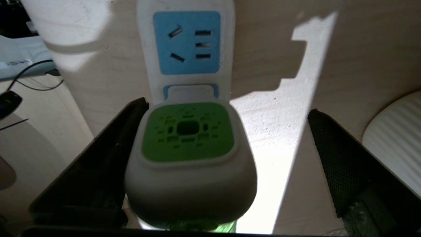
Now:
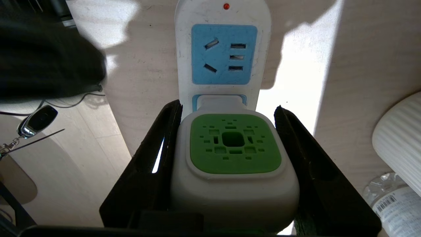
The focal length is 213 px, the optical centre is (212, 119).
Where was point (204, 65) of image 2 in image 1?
[171, 54]
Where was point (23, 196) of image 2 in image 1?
[1, 182]
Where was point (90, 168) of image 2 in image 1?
[73, 153]
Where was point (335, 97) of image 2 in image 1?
[328, 95]
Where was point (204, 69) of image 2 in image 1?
[171, 59]
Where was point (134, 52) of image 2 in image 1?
[93, 35]
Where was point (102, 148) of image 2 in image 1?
[84, 134]
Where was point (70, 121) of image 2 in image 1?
[49, 104]
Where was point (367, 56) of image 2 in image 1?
[367, 50]
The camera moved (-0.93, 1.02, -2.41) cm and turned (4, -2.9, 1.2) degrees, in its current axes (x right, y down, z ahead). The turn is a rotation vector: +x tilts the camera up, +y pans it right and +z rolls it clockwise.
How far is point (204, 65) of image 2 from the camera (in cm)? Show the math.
In image 1: (171, 54)
Lens distortion: small
Corrected for the turn = (171, 54) rotated by (-4, 2.9, -1.2) degrees = (182, 71)
Parallax in x = 182 − 204 = -22 px
Pixels from centre = 182 − 212 = -30 px
Depth = (focal length × move right − pixels from centre × move ahead) / parallax = (213 × (-0.93) − (-30) × (-2.41)) / (-22) = (-198.09 − 72.3) / (-22) = -270.39 / (-22) = 12.3 cm
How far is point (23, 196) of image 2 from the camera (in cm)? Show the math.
In image 1: (1, 182)
Lens distortion: small
Corrected for the turn = (1, 182) rotated by (-4, 2.9, -1.2) degrees = (18, 199)
Parallax in x = 18 − 23 = -5 px, too small to triangulate
Depth by eye ≈ 143.7 cm
